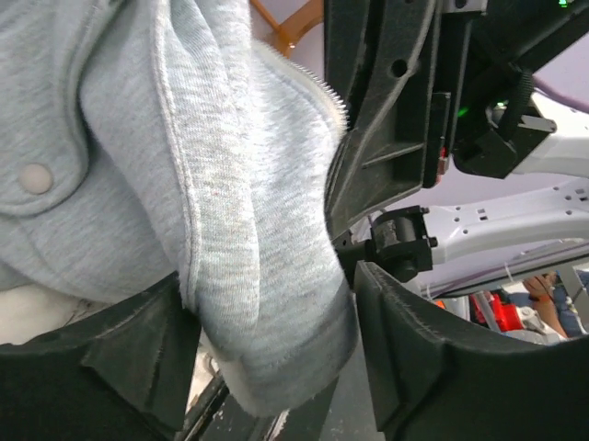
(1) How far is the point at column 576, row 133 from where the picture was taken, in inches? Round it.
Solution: Approx. 11 inches.
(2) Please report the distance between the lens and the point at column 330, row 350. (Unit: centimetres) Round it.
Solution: Approx. 13 centimetres.
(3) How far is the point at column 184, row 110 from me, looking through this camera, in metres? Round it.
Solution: Approx. 0.11 metres.
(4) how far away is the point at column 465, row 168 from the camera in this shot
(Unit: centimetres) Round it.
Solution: Approx. 29 centimetres.
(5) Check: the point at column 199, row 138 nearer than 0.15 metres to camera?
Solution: Yes.
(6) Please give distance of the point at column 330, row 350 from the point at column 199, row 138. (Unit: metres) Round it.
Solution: Approx. 0.08 metres.
